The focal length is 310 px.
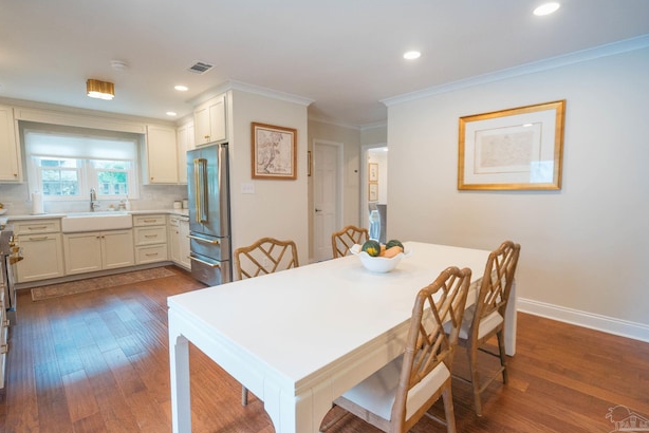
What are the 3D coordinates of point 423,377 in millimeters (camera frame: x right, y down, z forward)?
(351, 573, 1089)

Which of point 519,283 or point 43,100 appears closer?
point 519,283

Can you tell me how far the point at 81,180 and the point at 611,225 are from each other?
6253 millimetres

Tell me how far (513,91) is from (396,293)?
2622mm

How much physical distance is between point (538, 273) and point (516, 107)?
1.57 metres

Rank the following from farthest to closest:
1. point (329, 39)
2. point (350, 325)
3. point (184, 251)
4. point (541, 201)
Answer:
point (184, 251) → point (541, 201) → point (329, 39) → point (350, 325)

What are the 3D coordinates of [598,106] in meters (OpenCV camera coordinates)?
(2.22, -0.90, 2.48)

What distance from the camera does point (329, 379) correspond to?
2.66 feet

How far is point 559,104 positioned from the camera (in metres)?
2.63

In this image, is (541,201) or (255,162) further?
(255,162)

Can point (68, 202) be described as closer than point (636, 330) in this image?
No

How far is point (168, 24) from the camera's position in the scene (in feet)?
6.81

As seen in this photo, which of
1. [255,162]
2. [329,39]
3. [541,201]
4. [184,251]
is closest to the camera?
[329,39]

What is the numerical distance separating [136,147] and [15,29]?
9.91 feet

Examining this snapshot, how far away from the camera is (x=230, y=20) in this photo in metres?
2.04

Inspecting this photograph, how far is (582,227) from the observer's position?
259 centimetres

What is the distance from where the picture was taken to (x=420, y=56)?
258 centimetres

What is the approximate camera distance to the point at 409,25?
2086mm

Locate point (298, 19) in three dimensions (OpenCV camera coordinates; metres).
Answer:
(-0.17, -1.30, 2.02)

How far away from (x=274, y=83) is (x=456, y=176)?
7.18ft

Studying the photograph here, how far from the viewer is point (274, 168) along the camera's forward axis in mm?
3626

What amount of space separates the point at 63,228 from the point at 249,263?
2.50 meters

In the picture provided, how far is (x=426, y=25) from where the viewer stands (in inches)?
82.3
